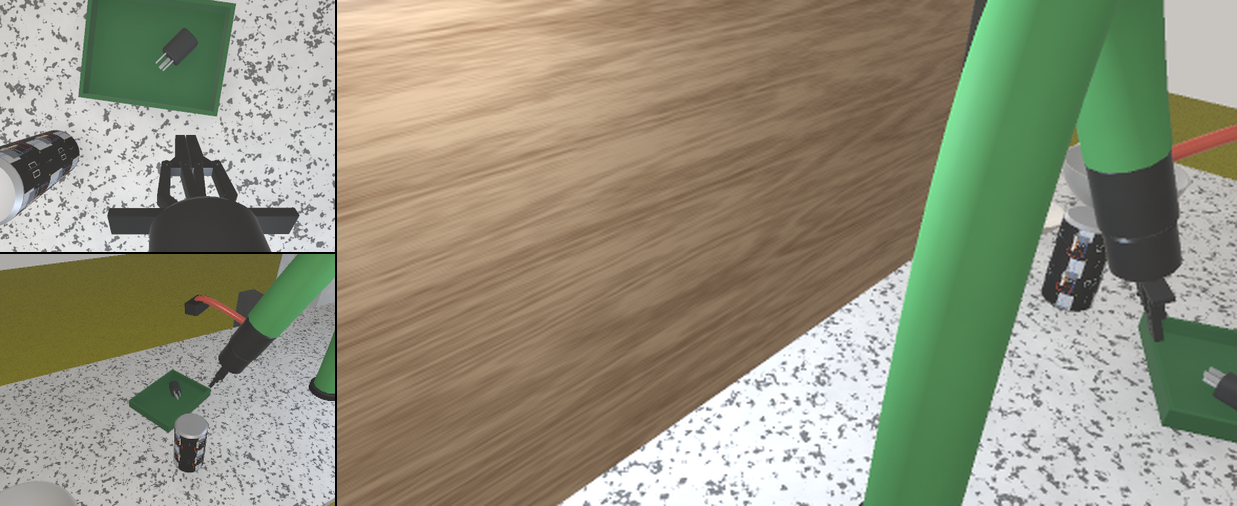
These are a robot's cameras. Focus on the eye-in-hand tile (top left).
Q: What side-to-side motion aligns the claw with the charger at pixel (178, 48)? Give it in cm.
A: left 0.4cm
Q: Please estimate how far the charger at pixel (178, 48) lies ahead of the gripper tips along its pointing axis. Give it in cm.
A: 8.4cm
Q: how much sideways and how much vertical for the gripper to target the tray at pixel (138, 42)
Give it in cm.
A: left 5.4cm; up 7.2cm
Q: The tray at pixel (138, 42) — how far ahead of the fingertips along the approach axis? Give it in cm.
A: 11.8cm
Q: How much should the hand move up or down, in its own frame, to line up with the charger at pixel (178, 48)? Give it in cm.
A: up 7.1cm
